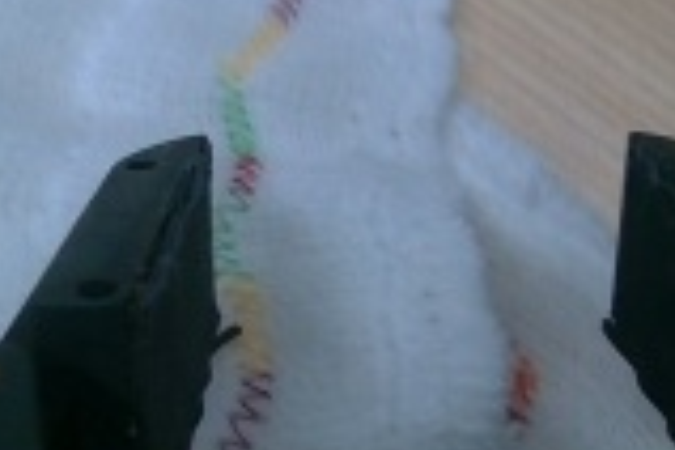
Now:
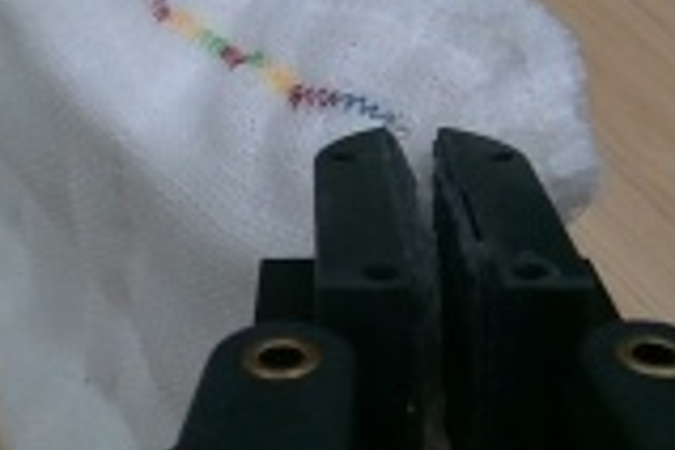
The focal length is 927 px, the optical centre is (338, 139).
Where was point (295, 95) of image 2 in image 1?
moved
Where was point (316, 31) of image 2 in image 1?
moved
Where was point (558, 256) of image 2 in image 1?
on the gripper
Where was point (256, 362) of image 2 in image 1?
on the gripper
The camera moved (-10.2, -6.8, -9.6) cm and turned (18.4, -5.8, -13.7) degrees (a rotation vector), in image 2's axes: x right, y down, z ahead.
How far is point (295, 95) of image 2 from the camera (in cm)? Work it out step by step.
Match in image 1: it moved, so can't triangulate
Depth by eye ~ 15.4 cm
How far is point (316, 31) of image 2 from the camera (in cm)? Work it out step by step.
Match in image 1: it moved, so can't triangulate
Depth by eye ~ 16.3 cm
